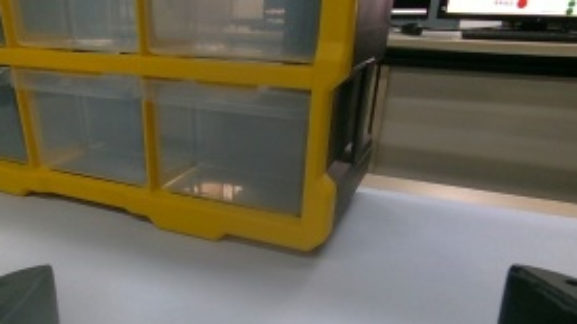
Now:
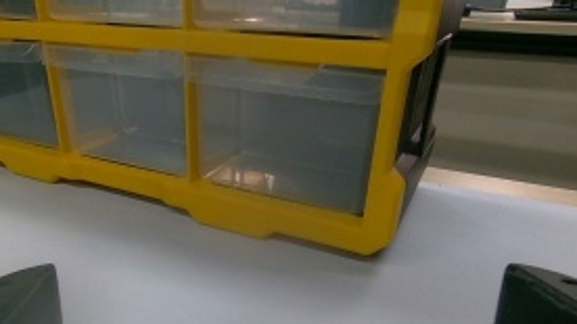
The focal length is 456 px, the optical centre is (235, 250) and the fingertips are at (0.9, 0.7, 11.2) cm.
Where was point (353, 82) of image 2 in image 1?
[285, 101]
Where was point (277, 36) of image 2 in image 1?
[220, 62]
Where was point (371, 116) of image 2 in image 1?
[302, 129]
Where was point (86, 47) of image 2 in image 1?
[52, 71]
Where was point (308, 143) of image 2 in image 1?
[253, 154]
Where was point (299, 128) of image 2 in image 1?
[245, 141]
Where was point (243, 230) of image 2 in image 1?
[199, 234]
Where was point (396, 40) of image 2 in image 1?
[317, 66]
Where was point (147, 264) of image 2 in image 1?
[112, 266]
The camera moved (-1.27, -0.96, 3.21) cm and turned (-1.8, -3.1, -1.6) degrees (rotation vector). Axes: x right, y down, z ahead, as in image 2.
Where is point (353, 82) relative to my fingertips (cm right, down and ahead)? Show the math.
Match in image 1: (285, 101)
Lens distortion: small
With the camera's turn undone = (285, 101) rotated by (1.8, 3.1, 1.6) degrees = (315, 86)
Shift in x = 315 - 353 = -38 px
Pixels from centre = 315 - 235 = 80 px
Depth = (focal length × move right - pixels from centre × move ahead) / shift = (456 × (-1.27) - 80 × 3.21) / (-38) = (-579.12 - 256.8) / (-38) = -835.92 / (-38) = 22.0 cm
Right of the camera = (x - centre x) × depth / focal length = (353 - 235) × 22.0 / 456 = 5.7 cm
Down from the camera = (y - centre y) × depth / focal length = (82 - 250) × 22.0 / 456 = -8.1 cm
Offset = (right, down, depth) - fingertips = (5.7, -8.1, 22.0) - (0.9, 0.7, 11.2) = (4.8, -8.8, 10.8) cm
Would the fingertips close on that exact spot? no
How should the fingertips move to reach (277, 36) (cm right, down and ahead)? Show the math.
Match in image 1: (220, 62)
Lens distortion: small
With the camera's turn undone = (220, 62) rotated by (1.8, 3.1, 1.6) degrees = (250, 45)
Shift in x = 250 - 277 = -27 px
Pixels from centre = 250 - 235 = 15 px
Depth = (focal length × move right - pixels from centre × move ahead) / shift = (456 × (-1.27) - 15 × 3.21) / (-27) = (-579.12 - 48.15) / (-27) = -627.27 / (-27) = 23.2 cm
Right of the camera = (x - centre x) × depth / focal length = (277 - 235) × 23.2 / 456 = 2.1 cm
Down from the camera = (y - centre y) × depth / focal length = (36 - 250) × 23.2 / 456 = -10.9 cm
Offset = (right, down, depth) - fingertips = (2.1, -10.9, 23.2) - (0.9, 0.7, 11.2) = (1.2, -11.6, 12.0) cm
Would the fingertips close on that exact spot? no
